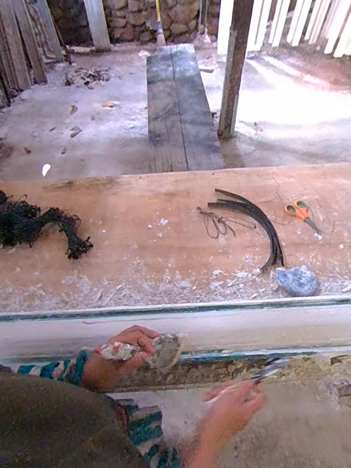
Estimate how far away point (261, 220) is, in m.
0.74
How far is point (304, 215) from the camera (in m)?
0.74
